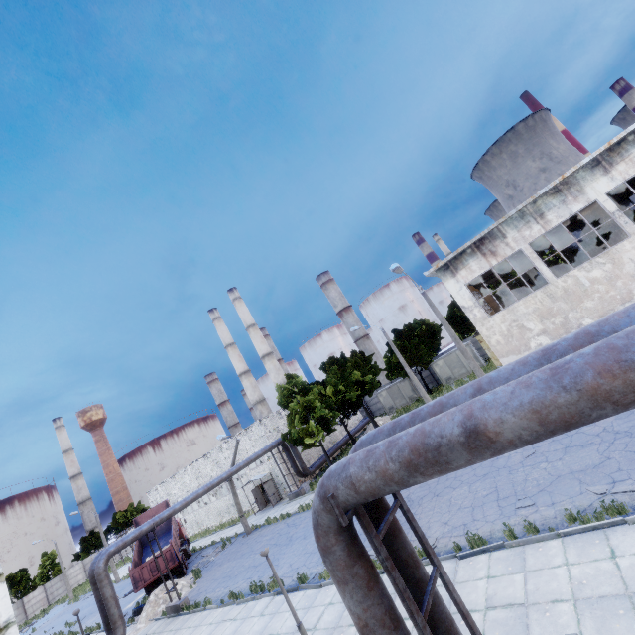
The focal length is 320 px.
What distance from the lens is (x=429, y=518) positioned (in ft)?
42.9

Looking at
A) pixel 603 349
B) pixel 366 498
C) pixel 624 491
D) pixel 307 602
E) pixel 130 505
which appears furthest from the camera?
pixel 130 505

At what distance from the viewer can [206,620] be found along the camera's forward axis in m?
15.7

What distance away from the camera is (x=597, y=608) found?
6340 mm

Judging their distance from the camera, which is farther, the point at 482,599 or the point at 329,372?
the point at 329,372

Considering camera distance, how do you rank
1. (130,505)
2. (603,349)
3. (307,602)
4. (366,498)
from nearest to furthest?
(603,349) < (366,498) < (307,602) < (130,505)

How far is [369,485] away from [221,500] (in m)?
39.8

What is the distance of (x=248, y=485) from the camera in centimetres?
3422

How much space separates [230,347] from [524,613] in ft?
193

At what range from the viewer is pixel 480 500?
12.2m

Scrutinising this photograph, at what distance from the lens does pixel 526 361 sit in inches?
152

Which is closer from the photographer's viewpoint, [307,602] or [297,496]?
[307,602]

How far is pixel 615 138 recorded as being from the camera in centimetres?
1623

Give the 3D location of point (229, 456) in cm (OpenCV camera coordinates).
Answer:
(-980, 1556, 3544)

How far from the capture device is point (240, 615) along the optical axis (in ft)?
46.8

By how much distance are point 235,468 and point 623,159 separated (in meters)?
31.7

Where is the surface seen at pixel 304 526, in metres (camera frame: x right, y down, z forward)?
(-0.88, 13.68, 20.80)

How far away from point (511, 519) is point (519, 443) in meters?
9.97

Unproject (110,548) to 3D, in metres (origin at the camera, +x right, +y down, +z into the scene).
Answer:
(-11.52, 12.85, 17.69)

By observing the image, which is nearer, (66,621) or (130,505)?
(66,621)

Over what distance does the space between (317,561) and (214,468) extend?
84.0 ft

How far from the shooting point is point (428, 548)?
477 centimetres

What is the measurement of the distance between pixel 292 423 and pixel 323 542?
2551cm
